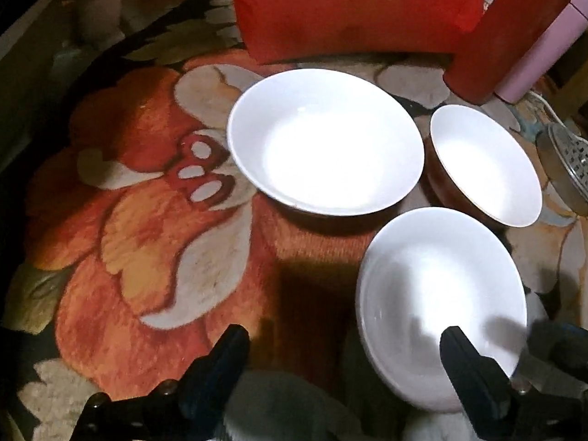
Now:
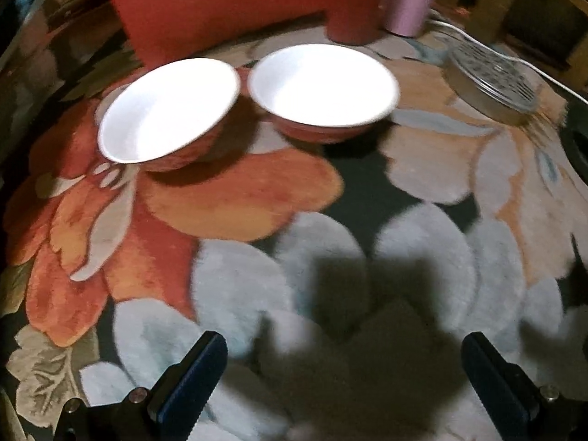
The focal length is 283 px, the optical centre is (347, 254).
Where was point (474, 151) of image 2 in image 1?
[561, 243]
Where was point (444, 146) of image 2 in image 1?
[543, 236]
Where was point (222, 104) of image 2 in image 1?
[402, 158]
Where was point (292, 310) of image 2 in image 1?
hidden
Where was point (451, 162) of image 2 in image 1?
[547, 253]
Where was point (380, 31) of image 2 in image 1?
[491, 93]
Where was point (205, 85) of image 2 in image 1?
[365, 116]
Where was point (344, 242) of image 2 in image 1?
hidden
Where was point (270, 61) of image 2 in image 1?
[439, 116]
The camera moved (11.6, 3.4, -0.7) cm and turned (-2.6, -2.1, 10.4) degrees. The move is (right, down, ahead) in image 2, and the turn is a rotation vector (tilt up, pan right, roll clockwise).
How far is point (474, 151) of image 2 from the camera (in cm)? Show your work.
Match in image 1: (561, 243)
Lens distortion: too large to triangulate
Estimated depth ~ 24.7 cm
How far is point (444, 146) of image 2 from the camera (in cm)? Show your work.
Match in image 1: (543, 236)
Lens distortion: too large to triangulate
Estimated depth ~ 24.1 cm
